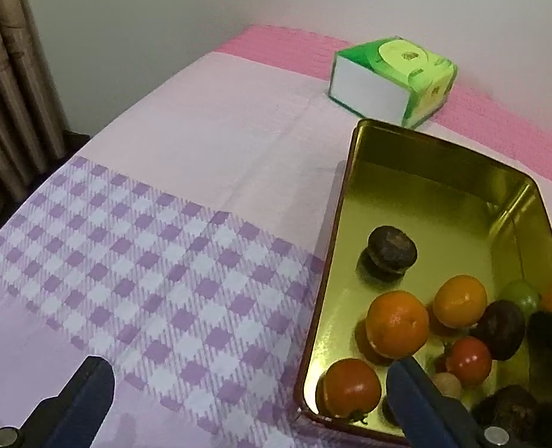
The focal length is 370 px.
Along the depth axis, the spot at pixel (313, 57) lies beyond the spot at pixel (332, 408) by 0.290 metres.
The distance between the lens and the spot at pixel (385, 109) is 0.348 metres.
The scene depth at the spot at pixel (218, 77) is 0.410 metres.
